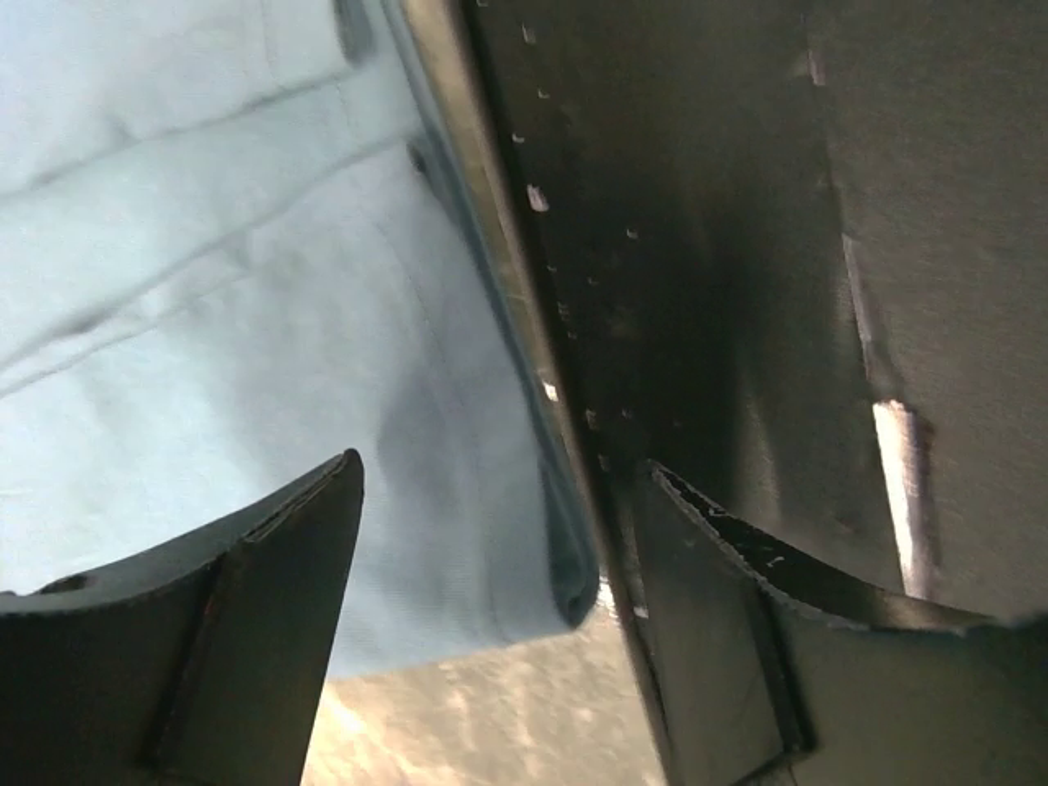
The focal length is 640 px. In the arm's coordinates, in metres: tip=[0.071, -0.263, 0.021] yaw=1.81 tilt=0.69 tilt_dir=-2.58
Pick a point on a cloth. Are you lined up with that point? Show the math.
Cloth: at (241, 295)
Where the gripper would land if it went straight down: (511, 457)
Offset right in the picture ≈ -0.073 m
Offset up in the picture ≈ 0.038 m
Picture right, in the arm's axes = (cos(yaw), sin(yaw)) = (cos(1.81), sin(1.81)) = (-0.237, 0.972)
Picture up, in the arm's axes = (-sin(yaw), cos(yaw)) = (-0.972, -0.237)
Move = offset right × picture right + offset up × picture up = -0.073 × (-0.237, 0.972) + 0.038 × (-0.972, -0.237) = (-0.020, -0.080) m
Goal = tip + move = (0.071, -0.263) + (-0.020, -0.080) = (0.051, -0.343) m
Distance to move = √((-0.020)² + (-0.080)²) = 0.082 m
Lined up (within 0.02 m)? 0.082 ≥ 0.02, so no
